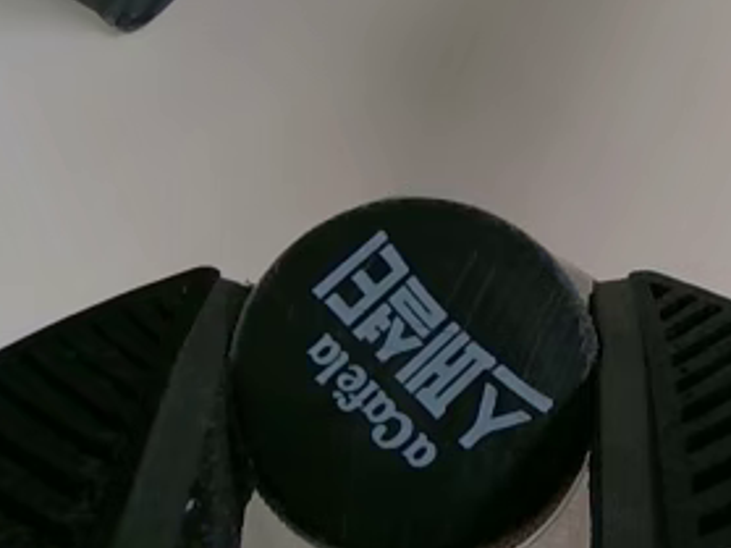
Query: From where the camera stands, is the point at (x=200, y=72) or the point at (x=189, y=352) closer? Reply in plain English.
Result: Of the point at (x=200, y=72) and the point at (x=189, y=352), the one in front from the camera's view is the point at (x=189, y=352).
Query: i need the depth for the point at (x=310, y=494)
Reply in plain English.
Result: The distance between the lens and the point at (x=310, y=494) is 10.9 cm.
Query: Depth of the point at (x=129, y=381) from the viewer? Reply in plain English.
Result: The range from the camera to the point at (x=129, y=381) is 10.6 cm.
